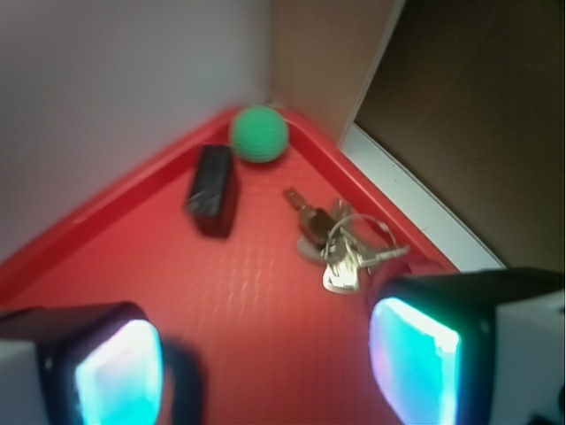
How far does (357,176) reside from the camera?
200 millimetres

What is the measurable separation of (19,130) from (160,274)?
11.2 cm

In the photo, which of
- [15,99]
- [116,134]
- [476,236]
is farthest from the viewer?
[476,236]

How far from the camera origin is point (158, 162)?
204mm

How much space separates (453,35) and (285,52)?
0.10 m

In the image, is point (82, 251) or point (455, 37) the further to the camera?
point (82, 251)

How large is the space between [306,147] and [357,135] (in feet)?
0.16

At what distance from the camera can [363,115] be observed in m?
0.23

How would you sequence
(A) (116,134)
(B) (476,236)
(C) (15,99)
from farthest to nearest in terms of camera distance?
(B) (476,236), (A) (116,134), (C) (15,99)

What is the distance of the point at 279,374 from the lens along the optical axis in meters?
0.17

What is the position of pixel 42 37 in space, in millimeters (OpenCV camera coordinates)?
(-97, -77, 113)

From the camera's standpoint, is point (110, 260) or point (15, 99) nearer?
point (15, 99)

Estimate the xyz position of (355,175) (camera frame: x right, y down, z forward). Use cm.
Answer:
(5.9, -2.8, 20.0)

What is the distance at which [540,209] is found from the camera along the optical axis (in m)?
0.16

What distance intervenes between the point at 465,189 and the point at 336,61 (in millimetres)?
126

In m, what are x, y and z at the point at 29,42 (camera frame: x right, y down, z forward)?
(-0.102, -0.074, 0.111)

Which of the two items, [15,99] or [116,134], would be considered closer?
[15,99]

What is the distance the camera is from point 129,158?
0.20 meters

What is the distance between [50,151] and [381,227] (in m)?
0.21

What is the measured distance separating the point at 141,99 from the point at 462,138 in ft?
0.65

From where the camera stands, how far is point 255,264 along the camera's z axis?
195 mm

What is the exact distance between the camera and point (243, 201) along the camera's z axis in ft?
0.69

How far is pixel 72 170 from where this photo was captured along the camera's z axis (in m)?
0.17
